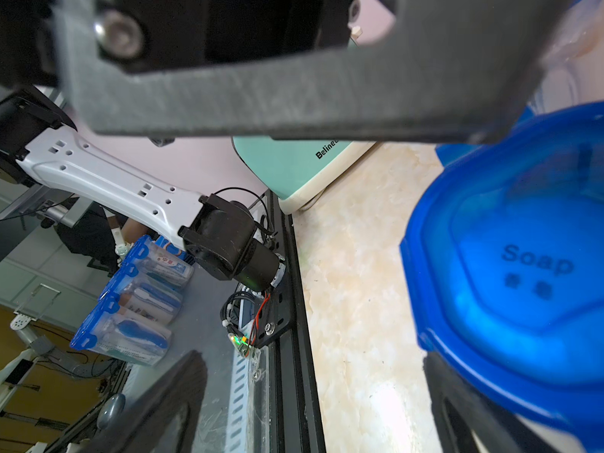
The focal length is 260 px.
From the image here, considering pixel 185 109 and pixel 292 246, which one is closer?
pixel 185 109

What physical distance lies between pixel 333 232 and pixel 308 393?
0.199 meters

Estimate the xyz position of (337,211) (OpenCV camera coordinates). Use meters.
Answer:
(0.059, -0.024, 0.412)

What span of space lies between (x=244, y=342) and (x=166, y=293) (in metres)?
0.357

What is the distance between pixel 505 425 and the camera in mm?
64

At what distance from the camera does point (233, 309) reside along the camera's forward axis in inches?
17.61

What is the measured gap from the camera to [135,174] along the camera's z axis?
32.7 cm

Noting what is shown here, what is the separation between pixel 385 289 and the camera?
26.9cm

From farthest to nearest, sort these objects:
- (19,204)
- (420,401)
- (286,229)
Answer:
(19,204) → (286,229) → (420,401)

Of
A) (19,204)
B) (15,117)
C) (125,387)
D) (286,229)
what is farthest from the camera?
(19,204)

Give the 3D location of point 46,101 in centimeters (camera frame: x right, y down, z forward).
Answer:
(-30.3, -13.9, 31.4)

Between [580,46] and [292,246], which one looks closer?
[580,46]

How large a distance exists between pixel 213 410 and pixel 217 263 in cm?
18.3

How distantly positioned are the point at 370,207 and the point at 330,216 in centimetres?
7.6

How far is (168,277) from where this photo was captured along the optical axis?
25.77 inches

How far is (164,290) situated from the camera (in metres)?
0.624

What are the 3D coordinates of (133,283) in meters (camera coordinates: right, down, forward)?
(-0.362, 0.113, 0.574)

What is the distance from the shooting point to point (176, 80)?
4.8cm

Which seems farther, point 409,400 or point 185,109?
point 409,400

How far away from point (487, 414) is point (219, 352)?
16.33 inches

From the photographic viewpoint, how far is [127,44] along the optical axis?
0.169 feet

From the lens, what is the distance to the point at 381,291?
0.271 metres

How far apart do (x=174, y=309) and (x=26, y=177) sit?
0.393 meters
